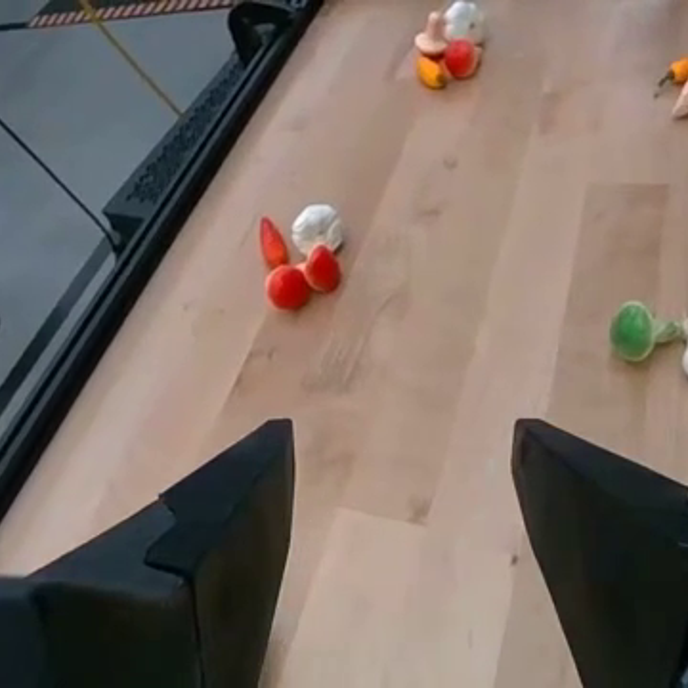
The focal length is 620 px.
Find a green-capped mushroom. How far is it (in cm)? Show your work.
Pixel: (635, 333)
Endpoints: (628, 359), (653, 316)
Apparent size = sqrt((653 - 628)**2 + (359 - 316)**2) = 50 px
True size ~ 2.5 cm
Distance = focal length * true size / apparent size = 620 * 2.5 / 50 = 31.0 cm
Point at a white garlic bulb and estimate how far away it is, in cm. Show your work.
Pixel: (316, 226)
Endpoints: (293, 230), (343, 230)
Apparent size = 343 - 293 = 50 px
True size ~ 3.4 cm
Distance = focal length * true size / apparent size = 620 * 3.4 / 50 = 42.2 cm
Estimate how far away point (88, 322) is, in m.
0.44
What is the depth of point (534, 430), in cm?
10.1
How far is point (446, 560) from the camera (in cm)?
29.7
